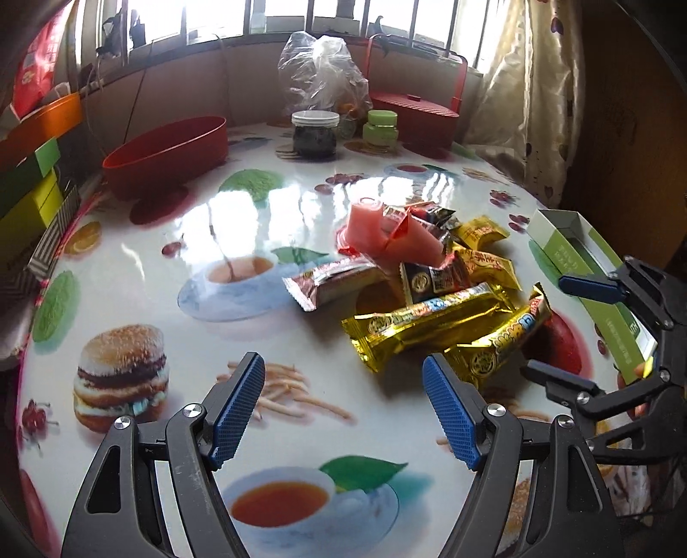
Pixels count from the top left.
Estimate the distance from the camera to the green jar at column 381, row 124.
A: 10.2 centimeters
B: 68.4 centimeters
C: 36.3 centimeters
D: 19.3 centimeters
Answer:
C
What's the camera's distance to the open green-and-white box at column 566, row 252?
A: 22.0 centimeters
B: 40.0 centimeters
C: 12.1 centimeters
D: 72.9 centimeters
Answer:
A
Along the viewing direction, how far away is the plastic bag at column 322, row 73?
A: 55.2 centimeters
B: 91.7 centimeters
C: 33.3 centimeters
Answer:
C
What's the distance to the red oval bowl at column 167, row 154 from the camera position?
A: 38.8 centimeters
B: 24.2 centimeters
C: 100.2 centimeters
D: 62.4 centimeters
Answer:
B
Please report the distance between the lens and the dark jar at column 315, row 135.
A: 149.7 centimeters
B: 32.9 centimeters
C: 15.4 centimeters
D: 70.2 centimeters
Answer:
B
Work out how far the dark jar at column 315, row 135 is from the red basket at column 416, row 111.
A: 39.1 centimeters
B: 21.9 centimeters
Answer:
B
The red basket at column 416, row 111 is how far from the camera?
A: 39.6 centimeters
B: 56.4 centimeters
C: 80.3 centimeters
Answer:
A
The brown-wrapped cake at column 330, row 279 is how far from the camera?
A: 17.0 centimeters
B: 11.7 centimeters
Answer:
A
